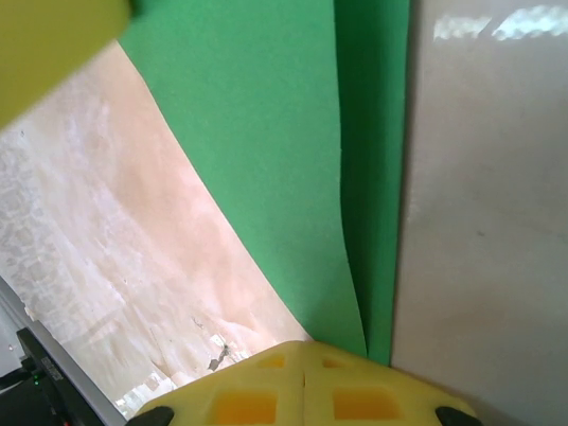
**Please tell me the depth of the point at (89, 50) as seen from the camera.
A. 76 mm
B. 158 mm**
A

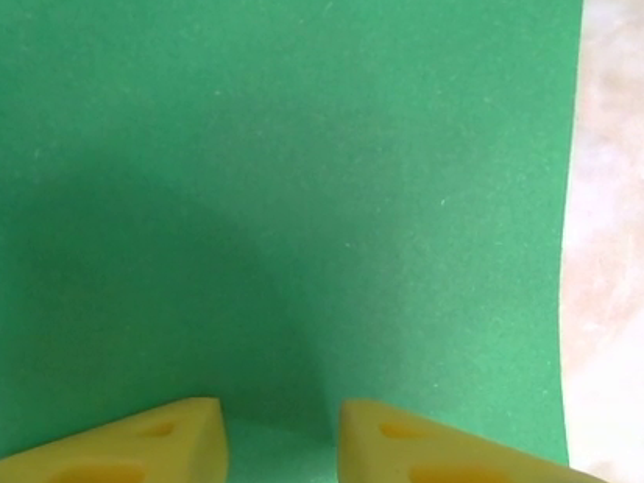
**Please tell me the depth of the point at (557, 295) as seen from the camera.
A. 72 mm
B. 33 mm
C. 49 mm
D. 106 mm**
D

